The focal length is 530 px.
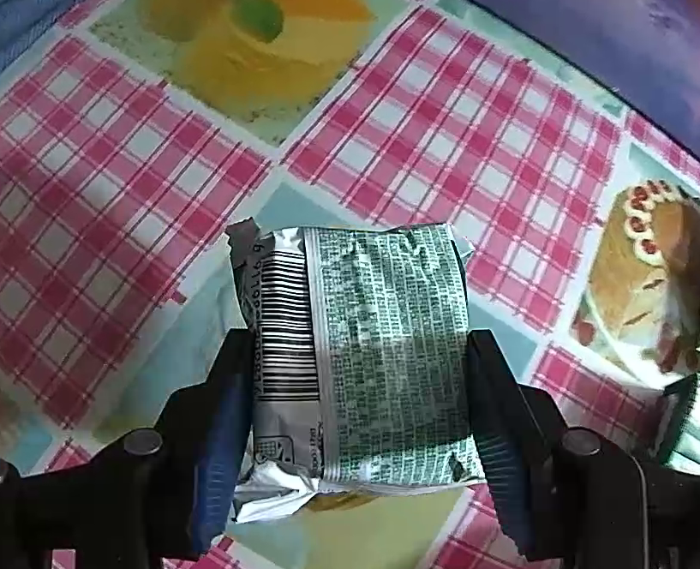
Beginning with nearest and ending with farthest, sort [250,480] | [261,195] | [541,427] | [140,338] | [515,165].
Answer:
1. [541,427]
2. [250,480]
3. [140,338]
4. [261,195]
5. [515,165]

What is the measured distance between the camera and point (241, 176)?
195 millimetres

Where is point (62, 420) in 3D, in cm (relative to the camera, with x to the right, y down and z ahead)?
(-9.7, 4.9, 15.7)

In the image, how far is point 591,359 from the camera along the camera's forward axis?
0.194m

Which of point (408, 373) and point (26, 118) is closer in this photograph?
point (408, 373)

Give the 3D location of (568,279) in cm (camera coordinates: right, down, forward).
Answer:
(8.9, 0.0, 20.3)

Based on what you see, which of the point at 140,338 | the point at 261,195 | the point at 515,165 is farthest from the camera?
the point at 515,165

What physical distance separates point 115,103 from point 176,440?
0.166m

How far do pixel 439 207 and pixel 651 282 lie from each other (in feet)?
0.347

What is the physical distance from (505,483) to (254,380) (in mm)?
56

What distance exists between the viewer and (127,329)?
0.170 meters

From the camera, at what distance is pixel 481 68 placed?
230mm

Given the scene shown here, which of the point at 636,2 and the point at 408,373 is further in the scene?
the point at 636,2

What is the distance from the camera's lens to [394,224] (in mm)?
198

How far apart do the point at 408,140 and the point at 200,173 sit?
0.086 meters

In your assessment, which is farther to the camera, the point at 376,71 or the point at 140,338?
the point at 376,71

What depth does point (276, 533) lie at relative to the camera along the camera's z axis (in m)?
0.158

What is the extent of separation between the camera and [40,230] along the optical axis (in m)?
0.174

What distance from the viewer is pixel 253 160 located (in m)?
0.197

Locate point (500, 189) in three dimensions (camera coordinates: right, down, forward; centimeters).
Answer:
(6.4, -3.9, 21.2)

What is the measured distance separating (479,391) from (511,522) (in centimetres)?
3.2

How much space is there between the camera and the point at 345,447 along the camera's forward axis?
11.0cm

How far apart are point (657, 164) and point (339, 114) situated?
0.545 ft
